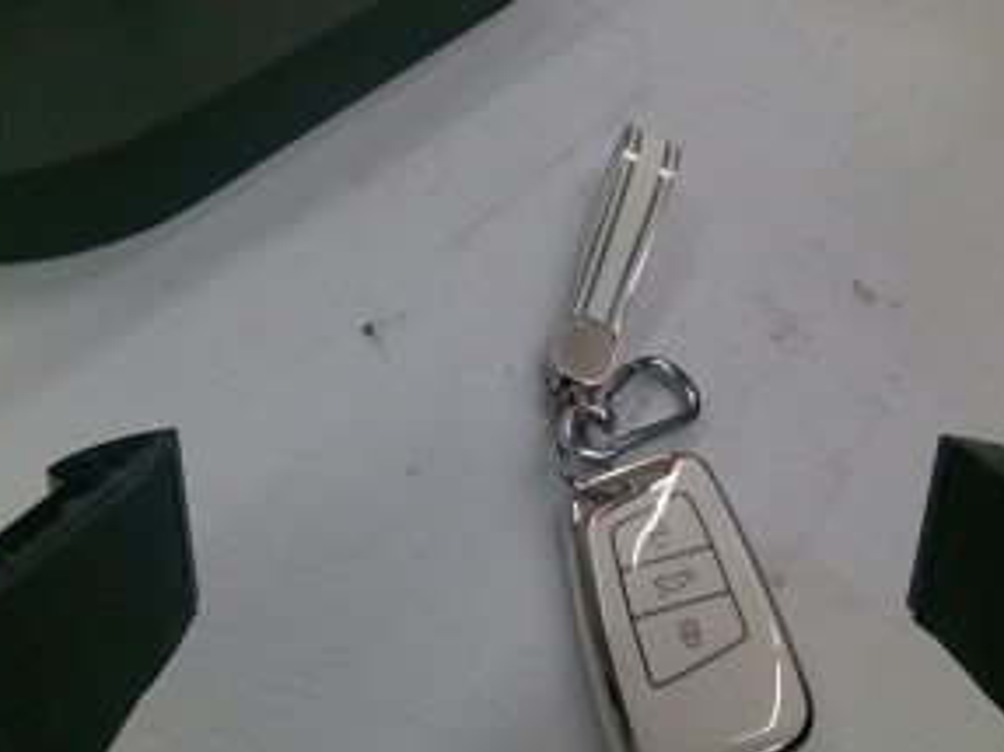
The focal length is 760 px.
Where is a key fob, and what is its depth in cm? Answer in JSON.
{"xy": [694, 673], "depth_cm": 15.2}
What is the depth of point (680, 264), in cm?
22.8
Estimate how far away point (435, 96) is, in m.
0.260
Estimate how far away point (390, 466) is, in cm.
18.8
